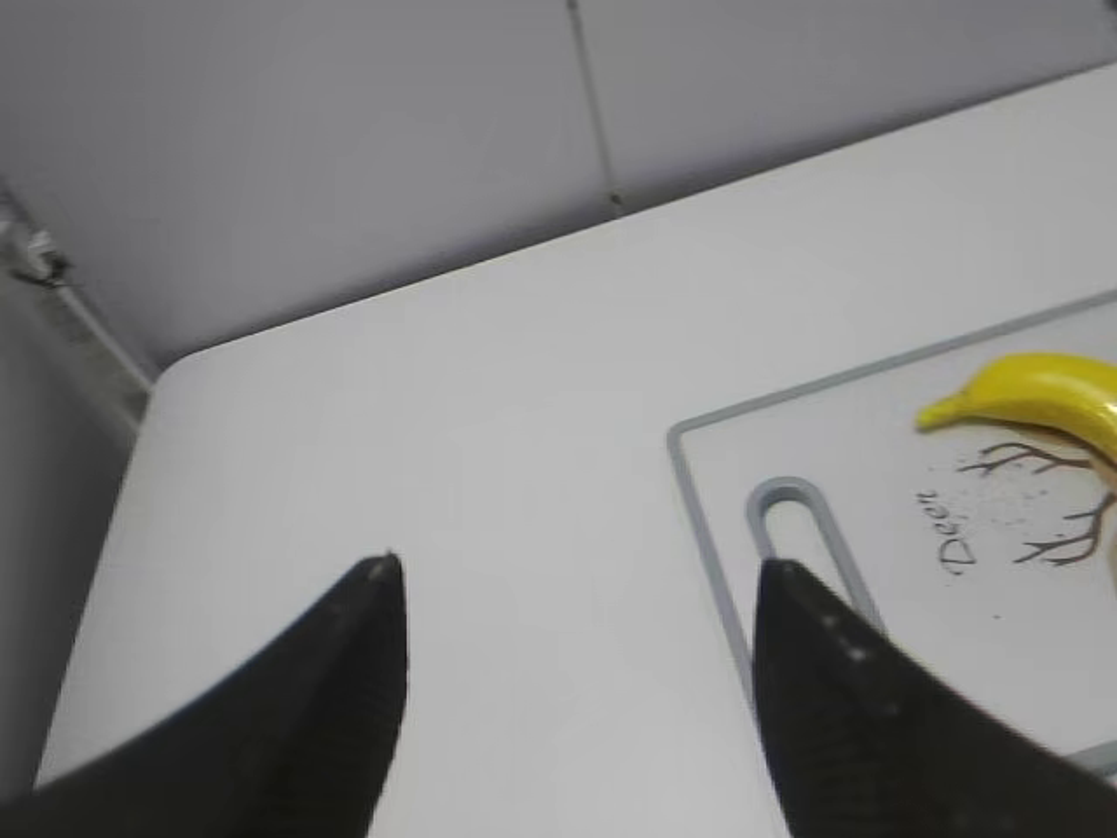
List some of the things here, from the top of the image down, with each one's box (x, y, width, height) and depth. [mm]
- white cutting board: [670, 295, 447, 475]; 397 mm
- yellow banana: [916, 353, 201, 110]; 409 mm

